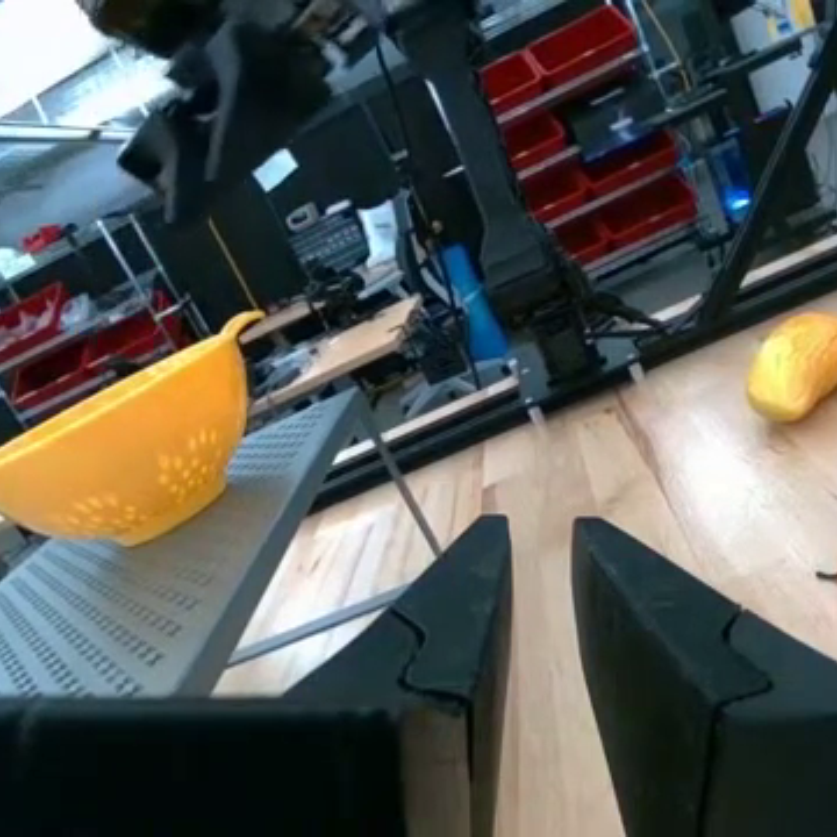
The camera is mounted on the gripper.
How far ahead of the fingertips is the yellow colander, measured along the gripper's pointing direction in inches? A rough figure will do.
9

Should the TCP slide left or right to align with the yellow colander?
left

